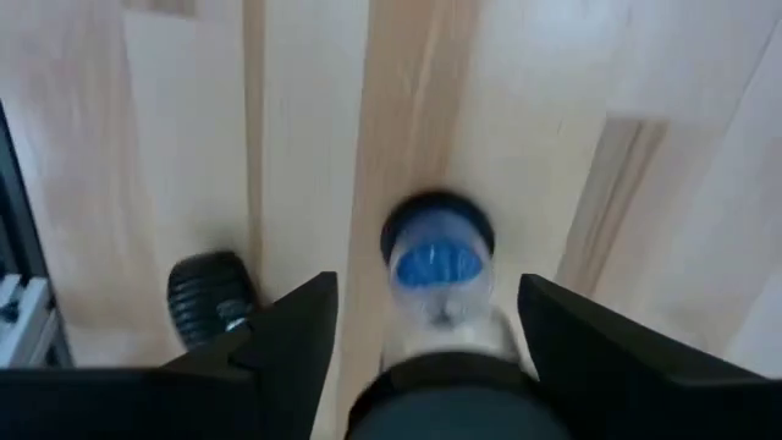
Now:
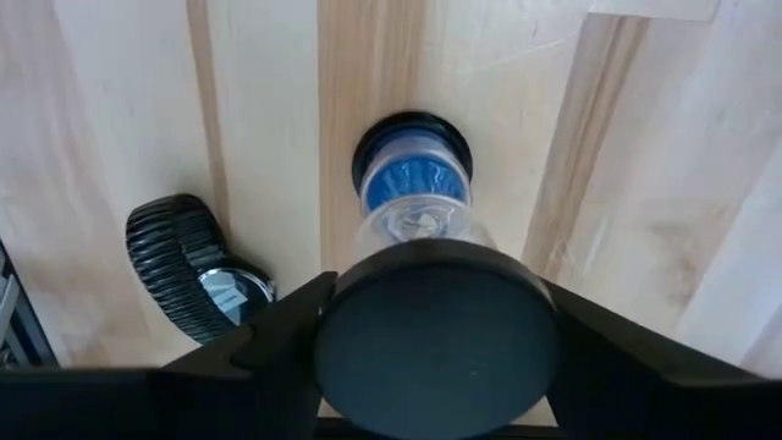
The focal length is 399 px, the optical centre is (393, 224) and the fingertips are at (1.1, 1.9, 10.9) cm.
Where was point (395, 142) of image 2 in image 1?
[425, 222]
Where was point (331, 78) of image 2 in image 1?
[369, 156]
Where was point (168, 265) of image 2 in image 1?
[202, 319]
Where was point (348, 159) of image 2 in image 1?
[378, 228]
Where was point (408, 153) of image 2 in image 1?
[437, 237]
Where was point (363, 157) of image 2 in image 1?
[393, 229]
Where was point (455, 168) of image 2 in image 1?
[480, 250]
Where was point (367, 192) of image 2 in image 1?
[396, 268]
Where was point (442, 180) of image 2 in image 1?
[467, 263]
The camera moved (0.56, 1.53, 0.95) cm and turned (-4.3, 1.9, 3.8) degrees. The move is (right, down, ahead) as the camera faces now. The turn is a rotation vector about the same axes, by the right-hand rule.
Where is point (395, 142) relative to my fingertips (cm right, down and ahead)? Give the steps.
Same point in image 1: (425, 222)
Lens distortion: small
Corrected for the turn = (425, 222) rotated by (4.3, -1.9, -3.8) degrees = (411, 190)
Disparity in y = 190 − 142 = 48 px
Pixels from centre = 190 − 224 = -34 px
Depth = (focal length × move down − pixels from centre × move ahead) / disparity = (399 × 1.53 − (-34) × 0.95) / 48 = (610.47 − (-32.3)) / 48 = 642.77 / 48 = 13.4 cm
Right of the camera = (x − centre x) × depth / focal length = (395 − 393) × 13.4 / 399 = 0.1 cm
Down from the camera = (y − centre y) × depth / focal length = (142 − 224) × 13.4 / 399 = -2.8 cm
Offset = (right, down, depth) − fingertips = (0.1, -2.8, 13.4) − (1.1, 1.9, 10.9) = (-1.0, -4.7, 2.5) cm
Between the fingers? no
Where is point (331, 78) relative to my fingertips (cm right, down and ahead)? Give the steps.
Same point in image 1: (369, 156)
Lens distortion: small
Corrected for the turn = (369, 156) rotated by (4.3, -1.9, -3.8) degrees = (350, 127)
Disparity in y = 127 − 78 = 49 px
Pixels from centre = 127 − 224 = -97 px
Depth = (focal length × move down − pixels from centre × move ahead) / disparity = (399 × 1.53 − (-97) × 0.95) / 49 = (610.47 − (-92.15)) / 49 = 702.62 / 49 = 14.3 cm
Right of the camera = (x − centre x) × depth / focal length = (331 − 393) × 14.3 / 399 = -2.2 cm
Down from the camera = (y − centre y) × depth / focal length = (78 − 224) × 14.3 / 399 = -5.2 cm
Offset = (right, down, depth) − fingertips = (-2.2, -5.2, 14.3) − (1.1, 1.9, 10.9) = (-3.3, -7.1, 3.4) cm
Between the fingers? no
